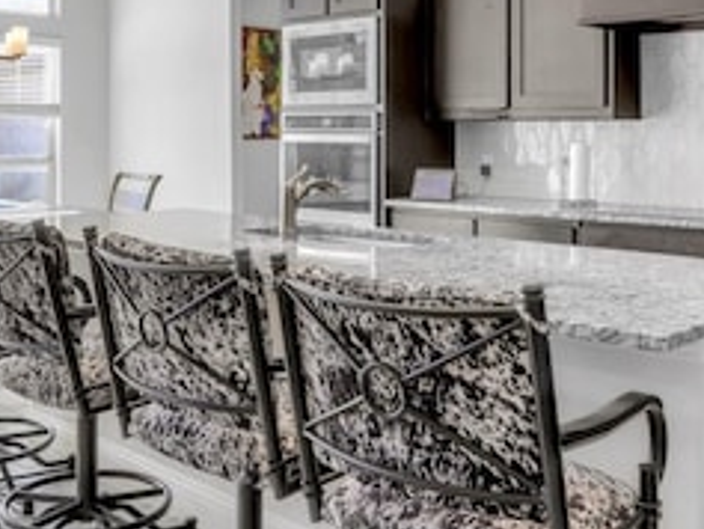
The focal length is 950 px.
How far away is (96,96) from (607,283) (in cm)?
673

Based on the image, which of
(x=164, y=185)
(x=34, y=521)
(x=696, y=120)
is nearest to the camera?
(x=34, y=521)

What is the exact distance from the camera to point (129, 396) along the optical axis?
2.38 m

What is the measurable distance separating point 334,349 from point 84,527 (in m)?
1.58

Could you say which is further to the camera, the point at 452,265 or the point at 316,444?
the point at 452,265

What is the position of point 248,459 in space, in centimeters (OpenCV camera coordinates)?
(-23, 41, 211)

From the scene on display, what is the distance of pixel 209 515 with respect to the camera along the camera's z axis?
3.12 m

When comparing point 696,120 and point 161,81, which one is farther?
point 161,81

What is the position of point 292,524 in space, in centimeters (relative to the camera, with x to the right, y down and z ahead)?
(-18, 73, 287)

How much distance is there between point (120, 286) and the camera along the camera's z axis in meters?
2.17

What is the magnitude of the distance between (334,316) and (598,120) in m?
3.59

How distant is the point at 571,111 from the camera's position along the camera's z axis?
482 cm

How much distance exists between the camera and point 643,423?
6.94 ft

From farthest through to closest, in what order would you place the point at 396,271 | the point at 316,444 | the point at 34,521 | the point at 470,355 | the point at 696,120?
the point at 696,120 → the point at 34,521 → the point at 396,271 → the point at 316,444 → the point at 470,355

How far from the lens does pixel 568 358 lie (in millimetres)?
2128

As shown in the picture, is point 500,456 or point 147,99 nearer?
point 500,456

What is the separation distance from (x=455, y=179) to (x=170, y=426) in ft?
11.6

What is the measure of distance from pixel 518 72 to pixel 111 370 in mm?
3322

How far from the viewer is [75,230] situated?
339 cm

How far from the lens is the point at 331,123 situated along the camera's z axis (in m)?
5.60

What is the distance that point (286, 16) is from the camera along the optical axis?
5.82 meters

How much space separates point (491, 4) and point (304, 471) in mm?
3811

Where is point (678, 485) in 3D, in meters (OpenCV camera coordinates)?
(0.65, 0.43, 2.03)
